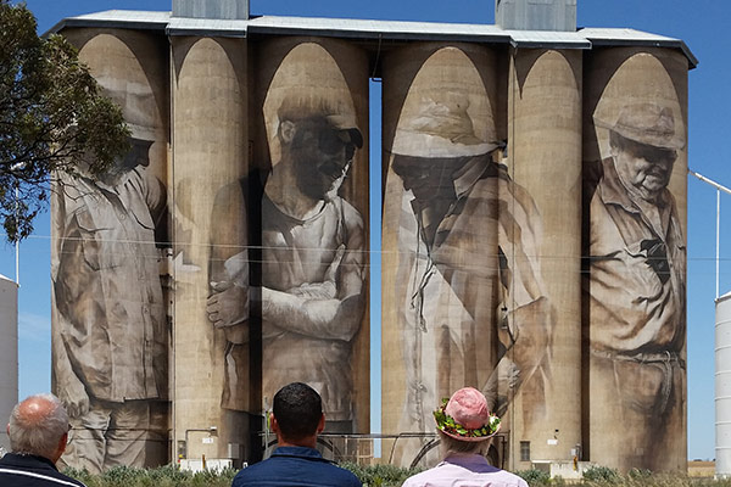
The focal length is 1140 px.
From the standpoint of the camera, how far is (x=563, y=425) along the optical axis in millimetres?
48688

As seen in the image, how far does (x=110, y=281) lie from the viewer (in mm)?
48406

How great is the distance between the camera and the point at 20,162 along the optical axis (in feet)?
76.4

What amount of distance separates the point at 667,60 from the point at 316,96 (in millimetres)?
16319

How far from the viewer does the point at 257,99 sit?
168 ft

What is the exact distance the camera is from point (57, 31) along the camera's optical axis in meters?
49.7

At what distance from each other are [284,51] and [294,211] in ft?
23.5

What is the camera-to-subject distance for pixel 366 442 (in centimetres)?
4956

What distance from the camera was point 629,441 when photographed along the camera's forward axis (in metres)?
49.5

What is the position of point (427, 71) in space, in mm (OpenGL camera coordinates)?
(2768, 7756, -51250)

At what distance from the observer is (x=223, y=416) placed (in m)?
47.3

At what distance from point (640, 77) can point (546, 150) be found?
5.96 meters

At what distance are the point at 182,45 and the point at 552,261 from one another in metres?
18.7

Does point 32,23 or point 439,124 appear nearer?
point 32,23

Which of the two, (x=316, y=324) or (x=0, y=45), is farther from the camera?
(x=316, y=324)

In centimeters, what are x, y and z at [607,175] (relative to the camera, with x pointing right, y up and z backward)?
(1096, 306, -5162)

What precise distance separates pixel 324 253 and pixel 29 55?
28001 millimetres

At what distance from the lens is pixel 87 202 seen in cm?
4931

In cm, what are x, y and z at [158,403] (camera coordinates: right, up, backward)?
(-884, -686, -4878)

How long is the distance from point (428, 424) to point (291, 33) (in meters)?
18.3
